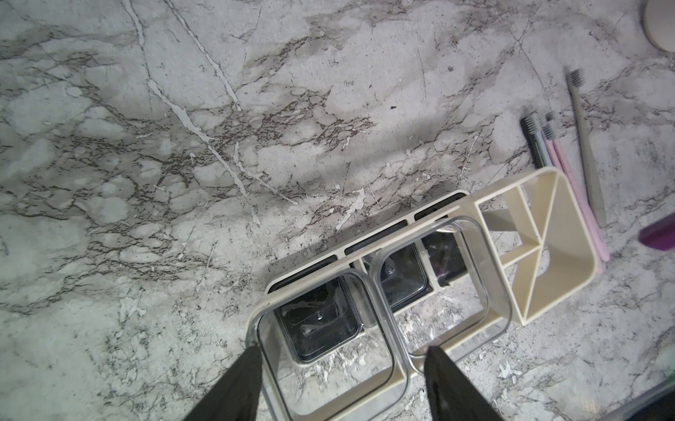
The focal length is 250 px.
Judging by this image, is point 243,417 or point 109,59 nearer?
point 243,417

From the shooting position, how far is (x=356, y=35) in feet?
0.879

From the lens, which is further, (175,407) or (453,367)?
(175,407)

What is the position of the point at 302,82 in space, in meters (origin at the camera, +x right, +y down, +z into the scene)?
(-0.035, -0.119, 0.255)

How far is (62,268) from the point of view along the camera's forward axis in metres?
0.211

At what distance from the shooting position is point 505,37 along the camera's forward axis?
0.300 meters

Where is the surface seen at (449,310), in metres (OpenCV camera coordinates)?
(0.119, 0.100, 0.268)

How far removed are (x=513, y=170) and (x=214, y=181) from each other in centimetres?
32.3

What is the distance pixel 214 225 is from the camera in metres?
0.233

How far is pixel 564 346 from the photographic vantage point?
29.0 centimetres

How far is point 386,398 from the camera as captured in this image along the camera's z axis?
5.59 inches

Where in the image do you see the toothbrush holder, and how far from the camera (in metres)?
(579,225), 0.171 metres

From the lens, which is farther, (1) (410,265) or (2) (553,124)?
(2) (553,124)

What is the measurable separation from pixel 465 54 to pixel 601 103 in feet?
0.637

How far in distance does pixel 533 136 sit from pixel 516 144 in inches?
0.72

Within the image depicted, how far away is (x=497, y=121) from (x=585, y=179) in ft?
0.446

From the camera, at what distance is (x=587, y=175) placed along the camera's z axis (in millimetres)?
310

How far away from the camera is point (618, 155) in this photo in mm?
320
